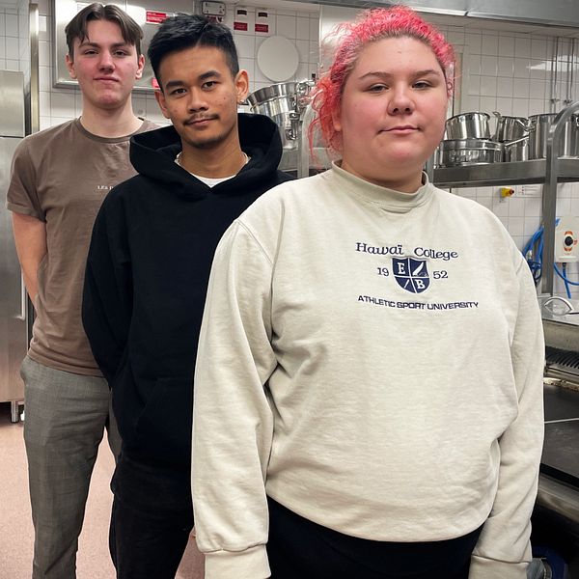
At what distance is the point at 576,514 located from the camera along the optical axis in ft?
4.11

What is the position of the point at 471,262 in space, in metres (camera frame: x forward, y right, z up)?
(1.14, 0.29, 0.04)

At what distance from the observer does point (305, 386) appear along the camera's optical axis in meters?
1.06

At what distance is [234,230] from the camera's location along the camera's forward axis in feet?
3.62

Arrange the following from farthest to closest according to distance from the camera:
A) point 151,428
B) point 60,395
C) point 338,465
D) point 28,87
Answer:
point 28,87 > point 60,395 > point 151,428 > point 338,465

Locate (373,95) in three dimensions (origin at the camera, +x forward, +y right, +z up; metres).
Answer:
(1.10, 0.13, 0.30)

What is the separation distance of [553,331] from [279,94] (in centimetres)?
142

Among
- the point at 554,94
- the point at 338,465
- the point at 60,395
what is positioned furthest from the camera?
the point at 554,94

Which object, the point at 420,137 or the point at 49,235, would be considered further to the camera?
the point at 49,235

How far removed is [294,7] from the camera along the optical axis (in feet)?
16.2

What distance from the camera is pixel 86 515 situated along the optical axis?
10.3ft

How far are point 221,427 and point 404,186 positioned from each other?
1.61ft

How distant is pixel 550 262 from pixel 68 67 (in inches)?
64.0

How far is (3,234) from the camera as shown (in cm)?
428

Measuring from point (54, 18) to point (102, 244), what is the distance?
3569 mm

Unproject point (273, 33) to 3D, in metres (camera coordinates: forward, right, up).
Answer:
(5.01, -0.11, 1.80)

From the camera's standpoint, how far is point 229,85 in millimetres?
1453

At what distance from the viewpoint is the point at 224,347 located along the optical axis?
1.07 meters

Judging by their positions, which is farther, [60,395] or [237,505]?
[60,395]

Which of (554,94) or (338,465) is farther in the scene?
(554,94)

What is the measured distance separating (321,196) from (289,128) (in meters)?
1.71

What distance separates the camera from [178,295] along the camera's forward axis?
4.50 feet

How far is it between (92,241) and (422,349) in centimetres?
82
